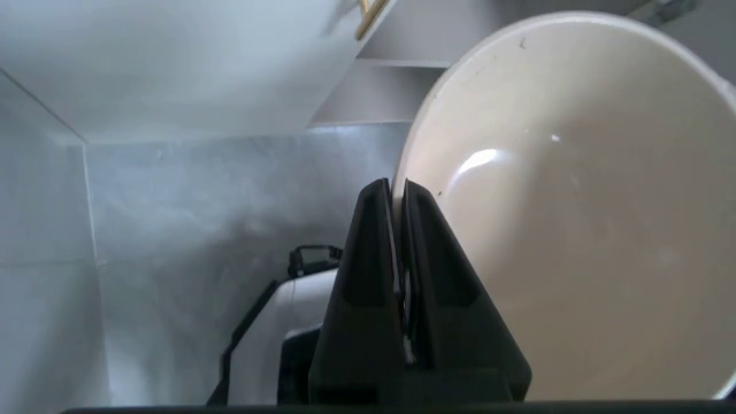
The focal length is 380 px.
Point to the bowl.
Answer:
[565,219]

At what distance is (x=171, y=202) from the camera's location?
2.682 ft

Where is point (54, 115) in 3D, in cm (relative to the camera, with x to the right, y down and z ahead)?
(-45.0, -14.1, 53.4)

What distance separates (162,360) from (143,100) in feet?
1.806

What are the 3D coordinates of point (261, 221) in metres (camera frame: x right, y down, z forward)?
(-0.250, 0.020, 0.892)

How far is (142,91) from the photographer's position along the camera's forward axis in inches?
20.09

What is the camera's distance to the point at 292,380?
658mm

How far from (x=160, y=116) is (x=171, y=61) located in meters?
0.199

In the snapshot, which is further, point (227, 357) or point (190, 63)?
point (227, 357)

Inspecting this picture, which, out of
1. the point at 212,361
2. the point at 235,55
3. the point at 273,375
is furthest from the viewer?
the point at 212,361

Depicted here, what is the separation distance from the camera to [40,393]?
1.628 ft

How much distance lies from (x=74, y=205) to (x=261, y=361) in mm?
445

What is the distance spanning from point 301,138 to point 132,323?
22.01 inches

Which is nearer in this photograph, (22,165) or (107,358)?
(22,165)

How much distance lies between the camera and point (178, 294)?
81.0cm

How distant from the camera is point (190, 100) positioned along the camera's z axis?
0.568 metres

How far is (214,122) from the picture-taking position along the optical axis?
0.683 m

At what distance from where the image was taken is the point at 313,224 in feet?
3.092
